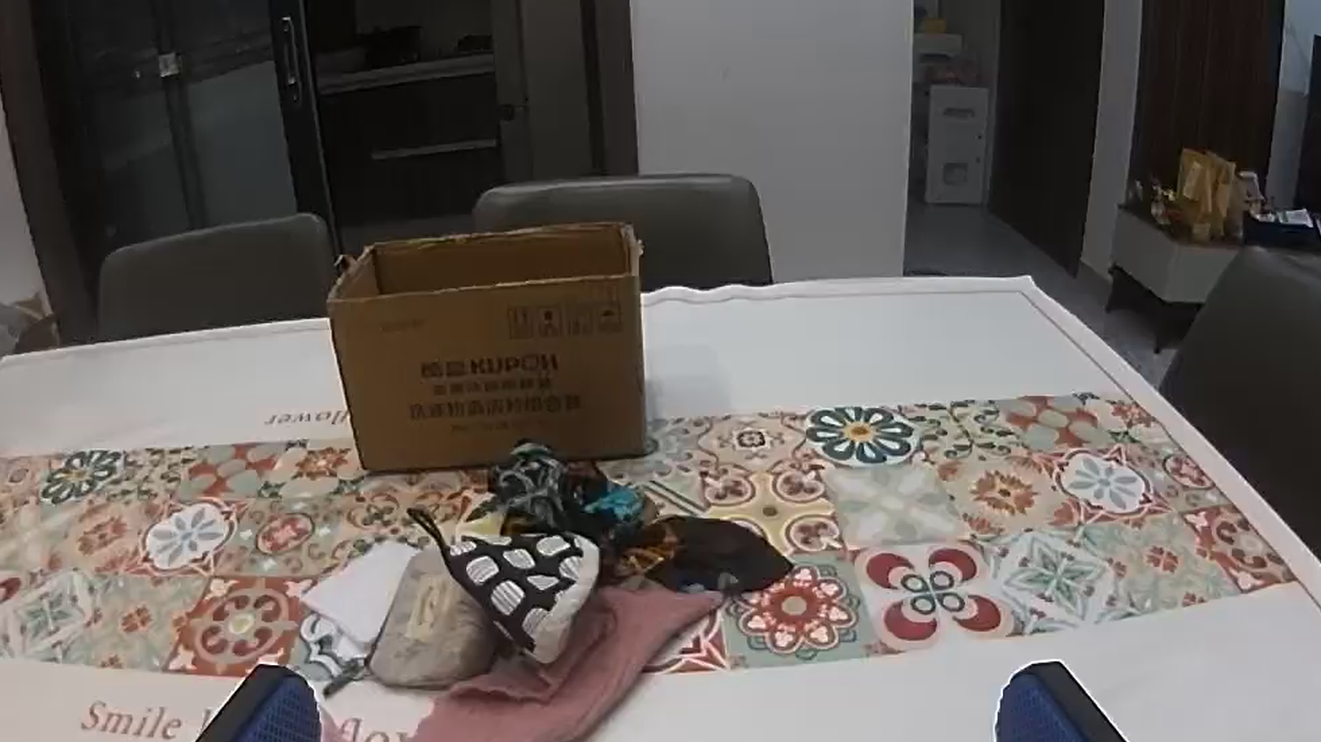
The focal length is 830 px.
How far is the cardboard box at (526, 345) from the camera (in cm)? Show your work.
True span: about 23.1 cm
Edges: (337, 357), (640, 338)
Span in the image = sqrt((640 - 337)^2 + (357 - 338)^2) = 304 px
Depth = focal length * true span / span in the image = 830 * 23.1 / 304 = 63.1 cm
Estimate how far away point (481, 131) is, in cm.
350.1
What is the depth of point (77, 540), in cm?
58.8
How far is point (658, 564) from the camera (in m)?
0.517
